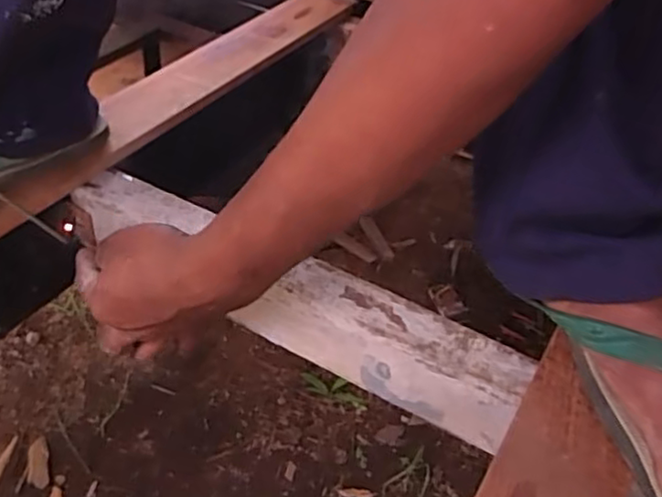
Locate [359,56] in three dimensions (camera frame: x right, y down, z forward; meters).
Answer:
(0.012, -0.088, 0.317)

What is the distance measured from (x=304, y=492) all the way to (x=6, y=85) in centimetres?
86.8

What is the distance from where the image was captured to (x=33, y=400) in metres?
1.143

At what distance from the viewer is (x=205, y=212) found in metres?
0.488

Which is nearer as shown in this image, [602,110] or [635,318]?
[602,110]

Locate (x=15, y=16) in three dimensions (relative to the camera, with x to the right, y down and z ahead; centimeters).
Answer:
(-17.1, -12.5, 36.0)

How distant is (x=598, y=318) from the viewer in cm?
37.3

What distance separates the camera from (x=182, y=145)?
2.185 feet

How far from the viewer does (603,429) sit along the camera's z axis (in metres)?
0.360

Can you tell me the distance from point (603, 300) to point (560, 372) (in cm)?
4.9

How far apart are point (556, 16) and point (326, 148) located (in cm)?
10.8

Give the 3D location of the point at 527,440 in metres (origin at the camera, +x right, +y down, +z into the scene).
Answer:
(0.100, 0.100, 0.349)

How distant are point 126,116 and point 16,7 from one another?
0.204 meters

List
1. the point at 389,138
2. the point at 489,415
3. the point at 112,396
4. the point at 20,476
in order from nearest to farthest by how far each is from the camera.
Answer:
the point at 389,138, the point at 489,415, the point at 20,476, the point at 112,396

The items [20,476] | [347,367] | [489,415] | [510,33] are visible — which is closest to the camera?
[510,33]

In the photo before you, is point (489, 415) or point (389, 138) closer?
point (389, 138)

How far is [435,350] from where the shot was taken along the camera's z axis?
41.0 centimetres

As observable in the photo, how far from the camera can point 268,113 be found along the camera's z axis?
76.0 centimetres

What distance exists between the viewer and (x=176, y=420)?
3.800ft

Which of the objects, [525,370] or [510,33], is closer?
[510,33]

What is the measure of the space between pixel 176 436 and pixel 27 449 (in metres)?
0.245

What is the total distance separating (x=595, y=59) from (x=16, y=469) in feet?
3.483

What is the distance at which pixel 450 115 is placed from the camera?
0.950 ft
